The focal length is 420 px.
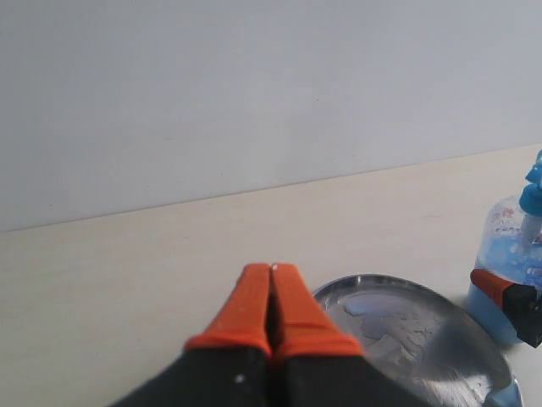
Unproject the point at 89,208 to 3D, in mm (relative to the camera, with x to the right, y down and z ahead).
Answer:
(-269, 35, 627)

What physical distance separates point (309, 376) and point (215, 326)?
23 millimetres

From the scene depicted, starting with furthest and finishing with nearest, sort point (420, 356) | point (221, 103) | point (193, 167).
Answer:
1. point (193, 167)
2. point (221, 103)
3. point (420, 356)

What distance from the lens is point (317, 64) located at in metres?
0.61

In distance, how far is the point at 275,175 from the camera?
721 millimetres

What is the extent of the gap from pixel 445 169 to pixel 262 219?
400 millimetres

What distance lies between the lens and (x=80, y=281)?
0.55 meters

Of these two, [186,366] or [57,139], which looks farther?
[57,139]

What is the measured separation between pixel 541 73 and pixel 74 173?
2.732 ft

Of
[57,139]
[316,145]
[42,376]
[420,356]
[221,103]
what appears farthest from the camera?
[316,145]

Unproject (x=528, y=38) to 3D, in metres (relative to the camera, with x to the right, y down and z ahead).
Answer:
(0.446, -0.251, 0.725)

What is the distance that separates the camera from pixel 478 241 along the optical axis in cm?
66.9

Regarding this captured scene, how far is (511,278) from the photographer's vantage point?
45.0 cm

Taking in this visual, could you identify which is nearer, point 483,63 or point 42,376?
point 42,376

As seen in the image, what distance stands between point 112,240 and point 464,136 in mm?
677

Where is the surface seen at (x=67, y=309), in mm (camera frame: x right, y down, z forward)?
(-247, 153, 514)

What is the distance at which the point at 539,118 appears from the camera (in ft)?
2.88

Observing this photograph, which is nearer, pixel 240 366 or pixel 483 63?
pixel 240 366

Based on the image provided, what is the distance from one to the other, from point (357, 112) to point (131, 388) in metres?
0.51

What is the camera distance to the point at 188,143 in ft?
2.03

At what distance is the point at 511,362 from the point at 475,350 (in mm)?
42

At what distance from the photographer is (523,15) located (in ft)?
2.26

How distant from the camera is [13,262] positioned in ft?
1.85
